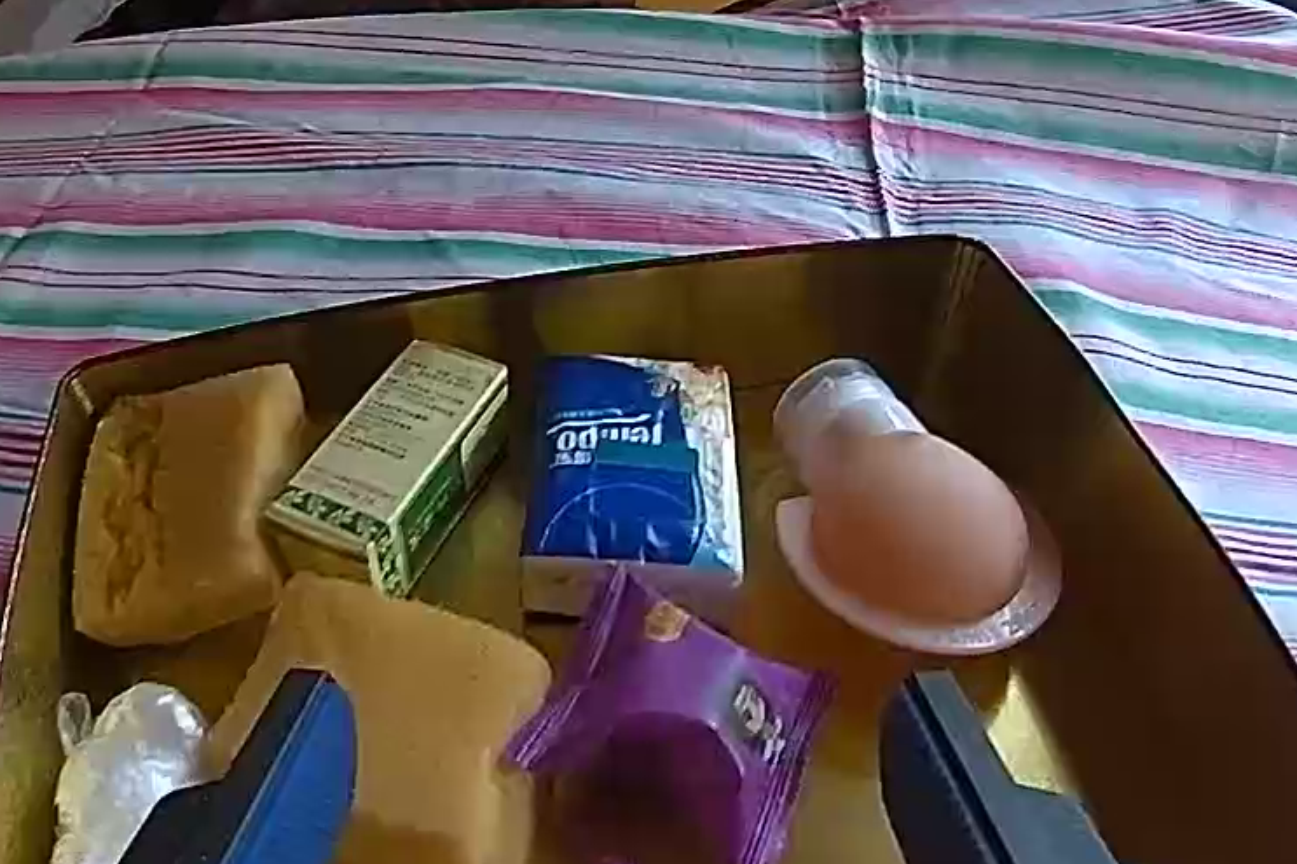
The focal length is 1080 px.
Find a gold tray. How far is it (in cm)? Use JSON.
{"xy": [1214, 582], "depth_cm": 22.3}
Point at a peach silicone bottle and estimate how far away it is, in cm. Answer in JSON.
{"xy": [908, 538], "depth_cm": 24.7}
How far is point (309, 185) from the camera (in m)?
0.418
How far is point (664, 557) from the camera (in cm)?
24.8
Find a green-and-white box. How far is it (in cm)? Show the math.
Position in the image: (388, 468)
Edge pixels: (336, 424), (461, 513)
Size in pixels = √((461 − 336)² + (513 − 424)²) = 153 px
Real size ≈ 3.9 cm
Distance from the camera = focal length × real size / size in pixels = 1080 × 3.9 / 153 = 27.5 cm
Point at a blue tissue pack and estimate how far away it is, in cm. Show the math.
Position in the image: (632, 486)
Edge pixels: (531, 486), (735, 486)
Size in pixels = 735 − 531 = 204 px
Real size ≈ 5.1 cm
Distance from the camera = focal length × real size / size in pixels = 1080 × 5.1 / 204 = 27.0 cm
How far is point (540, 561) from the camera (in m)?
0.249
